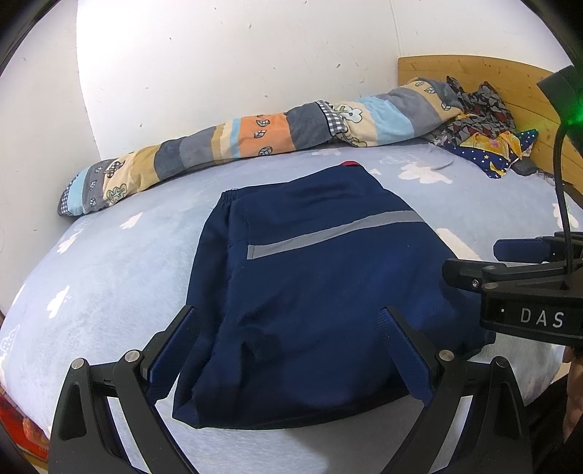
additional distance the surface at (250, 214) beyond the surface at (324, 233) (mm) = 43
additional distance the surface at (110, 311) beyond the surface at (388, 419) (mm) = 116
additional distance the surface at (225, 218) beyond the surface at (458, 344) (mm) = 167
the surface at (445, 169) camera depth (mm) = 407
